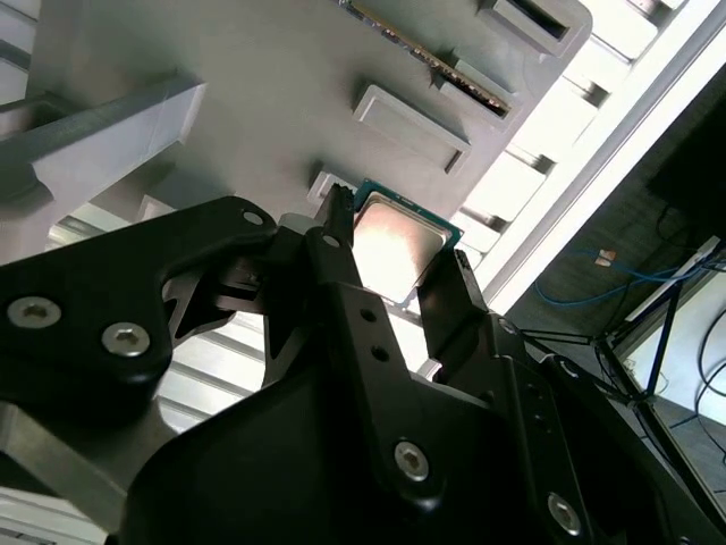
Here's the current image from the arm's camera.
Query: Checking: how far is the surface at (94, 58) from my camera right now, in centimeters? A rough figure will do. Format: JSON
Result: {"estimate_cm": 21}
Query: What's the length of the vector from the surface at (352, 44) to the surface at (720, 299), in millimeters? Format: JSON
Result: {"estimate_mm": 1304}
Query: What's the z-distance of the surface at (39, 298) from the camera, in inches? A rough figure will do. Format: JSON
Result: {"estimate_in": 3}
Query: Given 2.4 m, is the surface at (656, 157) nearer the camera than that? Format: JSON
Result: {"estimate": true}
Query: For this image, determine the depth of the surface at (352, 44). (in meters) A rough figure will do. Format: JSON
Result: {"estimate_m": 0.20}
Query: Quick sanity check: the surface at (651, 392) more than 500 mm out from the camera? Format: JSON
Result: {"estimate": true}
